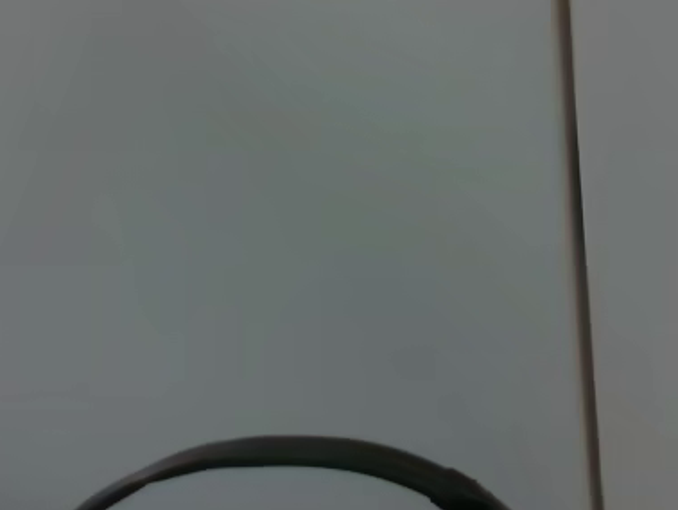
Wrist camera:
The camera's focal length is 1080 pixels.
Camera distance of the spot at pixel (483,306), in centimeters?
It's about 41.7 cm away.

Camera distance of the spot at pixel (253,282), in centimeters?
It's about 46.7 cm away.

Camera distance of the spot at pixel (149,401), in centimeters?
It's about 51.1 cm away.

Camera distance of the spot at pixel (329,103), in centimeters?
It's about 42.9 cm away.

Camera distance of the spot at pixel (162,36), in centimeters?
It's about 46.2 cm away.

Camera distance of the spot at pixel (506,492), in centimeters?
It's about 43.1 cm away.

